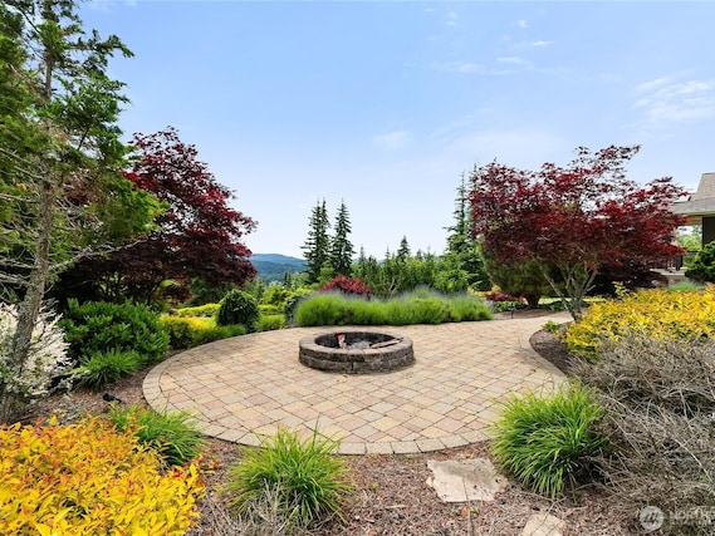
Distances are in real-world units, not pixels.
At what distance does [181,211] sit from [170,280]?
1814mm

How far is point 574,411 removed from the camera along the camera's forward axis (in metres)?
2.51

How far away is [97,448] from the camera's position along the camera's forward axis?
1.66 metres

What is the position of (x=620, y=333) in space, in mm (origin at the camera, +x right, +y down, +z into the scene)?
(2915, 727, 3837)

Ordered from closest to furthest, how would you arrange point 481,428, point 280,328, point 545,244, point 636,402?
point 636,402 < point 481,428 < point 545,244 < point 280,328

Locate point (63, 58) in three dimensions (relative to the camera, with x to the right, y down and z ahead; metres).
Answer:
(-2.43, -1.73, 2.79)

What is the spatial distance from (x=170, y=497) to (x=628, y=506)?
242 centimetres

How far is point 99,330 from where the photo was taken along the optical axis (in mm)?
4504

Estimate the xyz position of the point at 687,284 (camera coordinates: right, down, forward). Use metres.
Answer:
(10.63, 0.53, 11.15)

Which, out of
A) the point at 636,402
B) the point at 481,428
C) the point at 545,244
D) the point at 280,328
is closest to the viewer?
the point at 636,402

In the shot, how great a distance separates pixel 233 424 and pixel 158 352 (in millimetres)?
2515

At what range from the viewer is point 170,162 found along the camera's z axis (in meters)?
5.86

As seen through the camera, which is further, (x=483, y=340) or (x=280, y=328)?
(x=280, y=328)

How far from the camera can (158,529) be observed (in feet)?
3.61

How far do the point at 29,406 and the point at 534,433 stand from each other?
14.8 feet

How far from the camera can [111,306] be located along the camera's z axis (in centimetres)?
486

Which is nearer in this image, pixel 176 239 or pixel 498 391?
pixel 498 391

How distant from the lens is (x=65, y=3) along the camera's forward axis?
2861mm

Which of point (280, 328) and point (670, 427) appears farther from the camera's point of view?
point (280, 328)

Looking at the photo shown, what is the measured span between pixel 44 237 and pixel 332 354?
3.29m

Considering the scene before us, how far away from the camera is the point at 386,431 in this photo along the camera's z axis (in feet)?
10.1

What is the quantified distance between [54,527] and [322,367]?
3800 mm

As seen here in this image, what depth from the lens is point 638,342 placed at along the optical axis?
9.46ft
